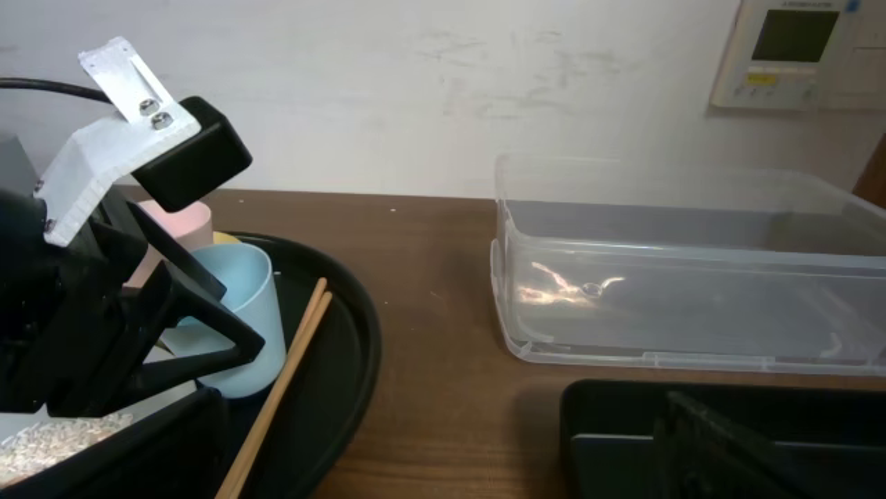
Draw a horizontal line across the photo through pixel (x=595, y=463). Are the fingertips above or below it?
above
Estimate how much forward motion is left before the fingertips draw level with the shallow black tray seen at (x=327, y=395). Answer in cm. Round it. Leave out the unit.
16
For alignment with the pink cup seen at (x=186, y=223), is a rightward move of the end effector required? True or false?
false
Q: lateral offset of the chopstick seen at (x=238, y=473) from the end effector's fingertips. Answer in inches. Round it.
left 4
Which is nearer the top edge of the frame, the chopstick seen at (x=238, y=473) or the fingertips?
the fingertips
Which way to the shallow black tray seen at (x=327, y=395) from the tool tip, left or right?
left
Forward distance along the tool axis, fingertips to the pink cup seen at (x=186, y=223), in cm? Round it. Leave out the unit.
25
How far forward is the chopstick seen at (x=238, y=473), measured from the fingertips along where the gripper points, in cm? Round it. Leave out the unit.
9
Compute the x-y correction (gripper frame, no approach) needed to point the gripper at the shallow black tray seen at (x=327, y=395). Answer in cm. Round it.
left 8 / down 15
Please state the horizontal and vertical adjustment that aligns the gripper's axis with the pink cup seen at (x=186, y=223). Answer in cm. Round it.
left 20 / down 6
